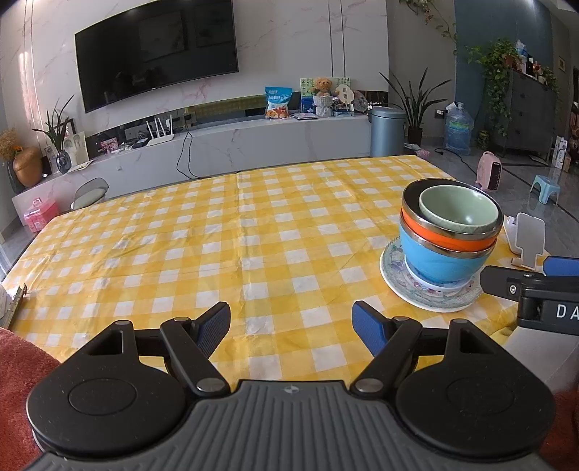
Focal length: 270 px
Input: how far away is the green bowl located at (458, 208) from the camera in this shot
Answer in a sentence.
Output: The range from the camera to the green bowl located at (458, 208) is 11.1 inches.
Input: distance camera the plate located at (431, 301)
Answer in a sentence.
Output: The camera is separated from the plate located at (431, 301) by 10.7 inches.
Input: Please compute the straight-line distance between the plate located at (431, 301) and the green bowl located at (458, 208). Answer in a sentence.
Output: The estimated distance from the green bowl located at (458, 208) to the plate located at (431, 301) is 4.6 inches.
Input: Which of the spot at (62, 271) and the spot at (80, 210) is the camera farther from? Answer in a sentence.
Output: Between the spot at (62, 271) and the spot at (80, 210), the one lying at greater depth is the spot at (80, 210).
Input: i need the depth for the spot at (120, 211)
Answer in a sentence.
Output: From the viewpoint of this photo, the spot at (120, 211) is 21.8 inches away.
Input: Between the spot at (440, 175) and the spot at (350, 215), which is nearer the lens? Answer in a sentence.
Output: Between the spot at (440, 175) and the spot at (350, 215), the nearer to the camera turns out to be the spot at (350, 215).
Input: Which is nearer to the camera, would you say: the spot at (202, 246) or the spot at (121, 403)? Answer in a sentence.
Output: When the spot at (202, 246) and the spot at (121, 403) are compared by distance to the camera, the closer is the spot at (121, 403).
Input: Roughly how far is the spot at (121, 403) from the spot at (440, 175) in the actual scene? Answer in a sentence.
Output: Measured in 3D, the distance from the spot at (121, 403) to the spot at (440, 175) is 28.4 inches.
